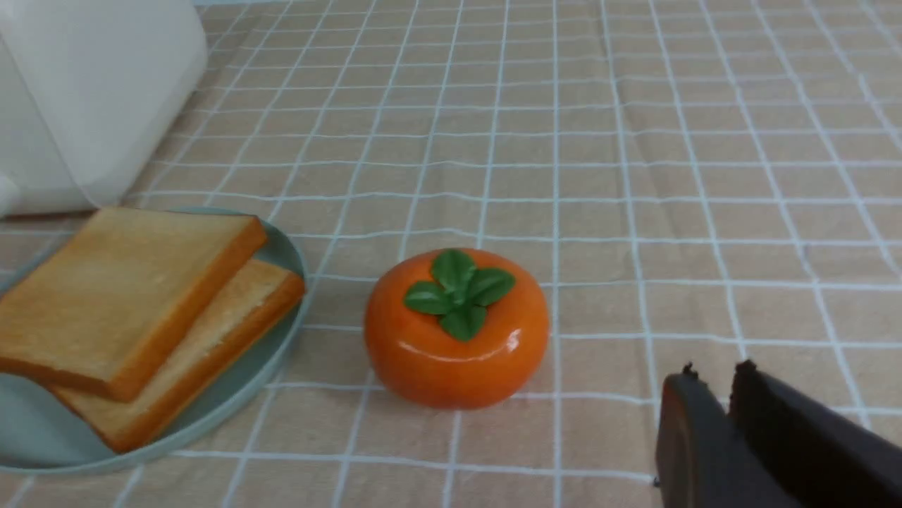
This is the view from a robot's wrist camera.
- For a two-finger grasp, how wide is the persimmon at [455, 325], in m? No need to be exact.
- 0.08 metres
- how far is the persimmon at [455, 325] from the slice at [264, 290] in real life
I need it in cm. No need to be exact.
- 11 centimetres
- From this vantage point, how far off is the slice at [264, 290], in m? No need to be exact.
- 0.33 metres
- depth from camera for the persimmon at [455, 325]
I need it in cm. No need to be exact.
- 28 centimetres
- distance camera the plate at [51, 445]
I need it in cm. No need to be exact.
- 30 centimetres
